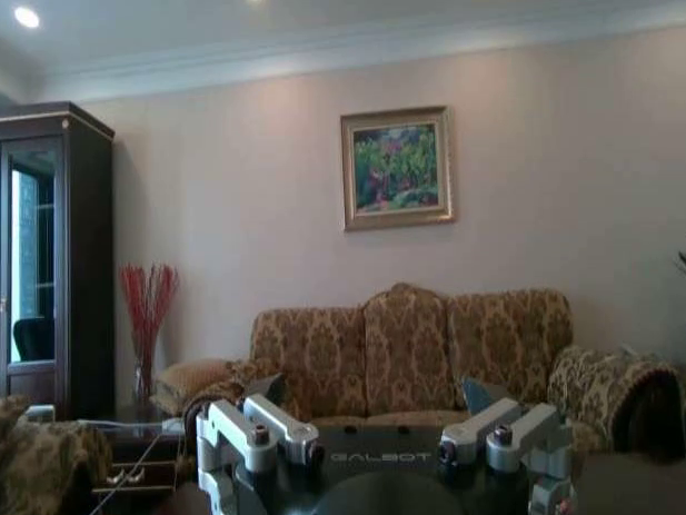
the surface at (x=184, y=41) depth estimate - 2.77 m
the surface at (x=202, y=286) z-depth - 2.74 m
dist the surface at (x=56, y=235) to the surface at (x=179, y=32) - 1.36 m
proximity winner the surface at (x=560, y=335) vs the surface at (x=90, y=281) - The surface at (x=560, y=335)
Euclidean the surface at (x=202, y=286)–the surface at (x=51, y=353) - 1.00 m
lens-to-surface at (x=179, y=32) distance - 2.69 m
